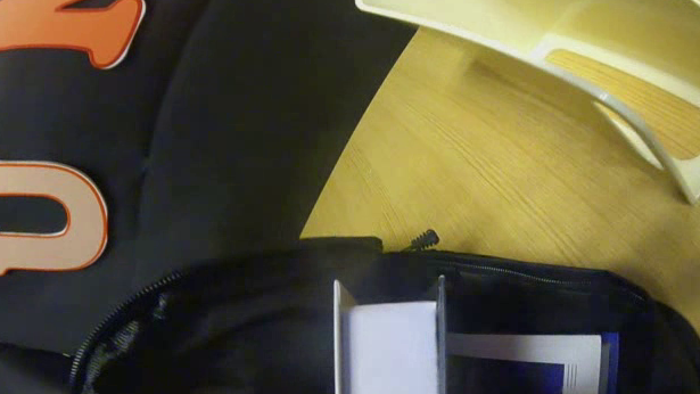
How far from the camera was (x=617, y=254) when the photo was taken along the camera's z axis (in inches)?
7.97

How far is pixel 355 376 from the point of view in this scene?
0.097 m

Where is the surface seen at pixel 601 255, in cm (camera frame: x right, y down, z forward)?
(17.8, 3.7, 21.3)

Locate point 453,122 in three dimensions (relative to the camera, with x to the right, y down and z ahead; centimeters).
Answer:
(11.5, -10.1, 40.2)

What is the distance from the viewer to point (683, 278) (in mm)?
154

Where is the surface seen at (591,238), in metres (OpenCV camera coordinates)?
(0.176, 0.025, 0.225)

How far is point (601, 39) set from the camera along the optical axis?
0.789 feet

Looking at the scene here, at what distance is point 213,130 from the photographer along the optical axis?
511 millimetres

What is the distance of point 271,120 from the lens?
0.545m

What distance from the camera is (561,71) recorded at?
131mm

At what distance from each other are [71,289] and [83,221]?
19.9 centimetres

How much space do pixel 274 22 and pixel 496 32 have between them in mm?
292

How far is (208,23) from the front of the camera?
0.400m

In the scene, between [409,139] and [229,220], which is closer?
[409,139]

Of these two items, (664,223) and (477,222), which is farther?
(477,222)

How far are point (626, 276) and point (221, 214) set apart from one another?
59.2 cm

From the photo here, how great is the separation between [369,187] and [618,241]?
36.4cm

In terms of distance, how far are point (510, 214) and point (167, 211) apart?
51.5cm

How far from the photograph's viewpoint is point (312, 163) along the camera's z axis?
0.635 meters

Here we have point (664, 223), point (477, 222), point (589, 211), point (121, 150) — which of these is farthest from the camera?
point (121, 150)

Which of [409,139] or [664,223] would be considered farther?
[409,139]

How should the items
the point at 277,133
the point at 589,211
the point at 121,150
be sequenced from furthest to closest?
the point at 277,133 → the point at 121,150 → the point at 589,211

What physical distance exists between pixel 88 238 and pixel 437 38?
65.5cm
